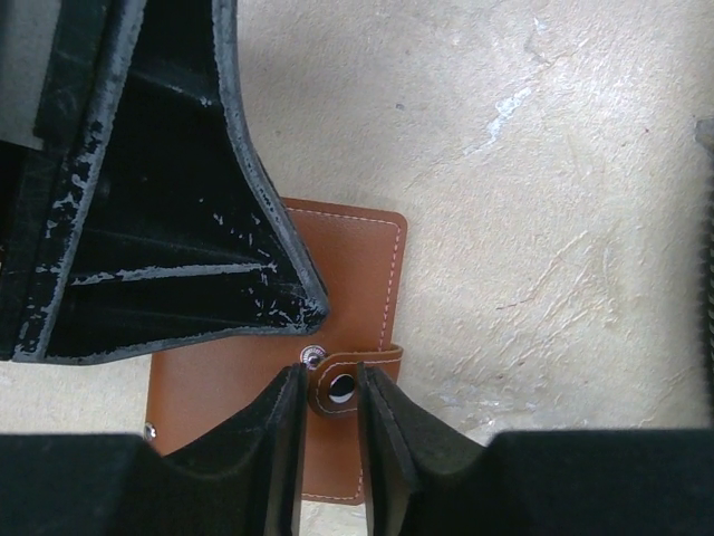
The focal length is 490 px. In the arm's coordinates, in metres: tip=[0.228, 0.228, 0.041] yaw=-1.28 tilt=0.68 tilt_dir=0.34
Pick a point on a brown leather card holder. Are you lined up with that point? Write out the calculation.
Brown leather card holder: at (210, 376)
Where the gripper would land if lowered vertically: (334, 354)
Error right in the image ≈ -0.044 m
Error up in the image ≈ -0.013 m
Image right, in the arm's axes = (cos(yaw), sin(yaw)) = (cos(-1.28), sin(-1.28)) = (0.287, -0.958)
Image up, in the arm's axes = (-sin(yaw), cos(yaw)) = (0.958, 0.287)
Move = error right · image right + error up · image up = -0.044 · (0.287, -0.958) + (-0.013) · (0.958, 0.287) = (-0.025, 0.038) m
Goal = tip + move = (0.228, 0.228) + (-0.025, 0.038) = (0.203, 0.266) m
Length of the move = √((-0.025)² + 0.038²) = 0.045 m
Lined up (within 0.02 m)? 0.045 ≥ 0.02, so no
